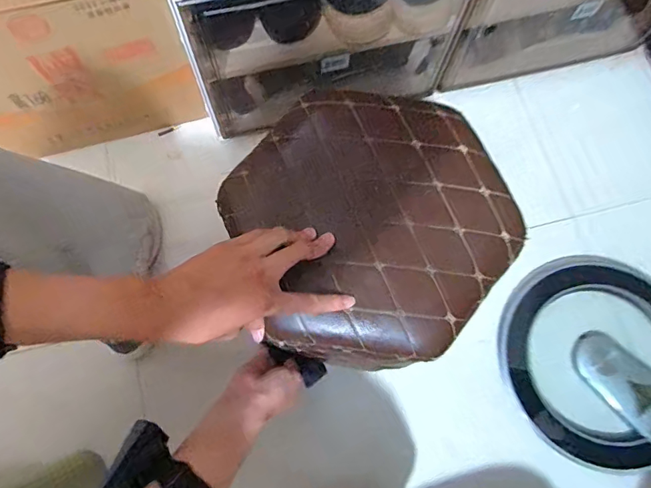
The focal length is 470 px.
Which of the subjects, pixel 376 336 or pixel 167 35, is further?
pixel 167 35

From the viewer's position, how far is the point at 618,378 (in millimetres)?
792

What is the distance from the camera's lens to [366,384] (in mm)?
797

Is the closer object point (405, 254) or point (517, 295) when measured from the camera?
point (405, 254)

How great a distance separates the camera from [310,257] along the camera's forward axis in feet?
1.453

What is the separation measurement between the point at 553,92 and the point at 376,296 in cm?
75.1

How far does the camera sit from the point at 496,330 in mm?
856

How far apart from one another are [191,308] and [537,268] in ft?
2.314

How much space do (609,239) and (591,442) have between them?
36.5cm

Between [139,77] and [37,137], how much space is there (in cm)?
23.7

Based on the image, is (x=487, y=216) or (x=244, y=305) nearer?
(x=244, y=305)

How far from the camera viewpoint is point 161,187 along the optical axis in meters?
0.893

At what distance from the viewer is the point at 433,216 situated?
0.470m

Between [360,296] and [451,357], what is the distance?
502 millimetres

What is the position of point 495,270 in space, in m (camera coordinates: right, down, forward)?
(0.168, 0.027, 0.473)

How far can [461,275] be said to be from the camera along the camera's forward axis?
1.496ft

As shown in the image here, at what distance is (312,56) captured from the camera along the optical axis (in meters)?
0.749

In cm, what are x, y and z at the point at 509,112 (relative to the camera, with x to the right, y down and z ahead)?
(36.2, -26.0, 94.8)

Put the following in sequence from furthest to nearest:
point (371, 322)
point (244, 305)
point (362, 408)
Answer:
point (362, 408) → point (371, 322) → point (244, 305)

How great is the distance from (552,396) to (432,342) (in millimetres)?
466

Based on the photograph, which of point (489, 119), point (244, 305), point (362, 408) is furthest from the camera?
point (489, 119)

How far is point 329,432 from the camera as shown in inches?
30.73

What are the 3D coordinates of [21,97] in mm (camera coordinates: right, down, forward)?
(-484, -233, 723)
